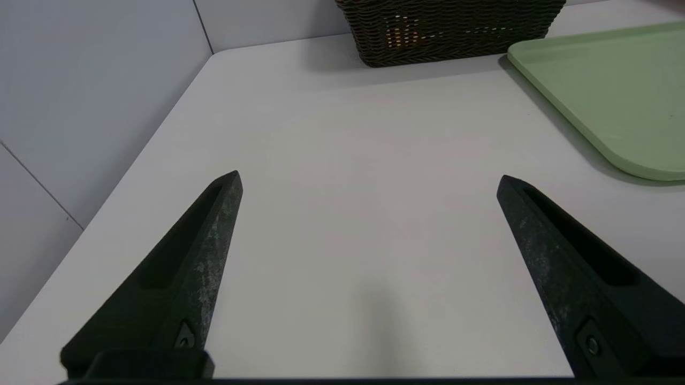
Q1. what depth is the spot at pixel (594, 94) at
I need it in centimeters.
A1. 33.6 cm.

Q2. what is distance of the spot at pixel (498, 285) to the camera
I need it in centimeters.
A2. 20.0 cm.

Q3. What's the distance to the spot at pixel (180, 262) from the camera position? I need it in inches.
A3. 3.1 in.

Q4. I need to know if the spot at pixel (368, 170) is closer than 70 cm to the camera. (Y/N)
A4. Y.

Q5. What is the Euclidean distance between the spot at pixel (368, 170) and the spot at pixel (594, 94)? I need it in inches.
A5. 9.5 in.

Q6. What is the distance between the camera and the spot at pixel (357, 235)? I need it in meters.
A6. 0.243 m.

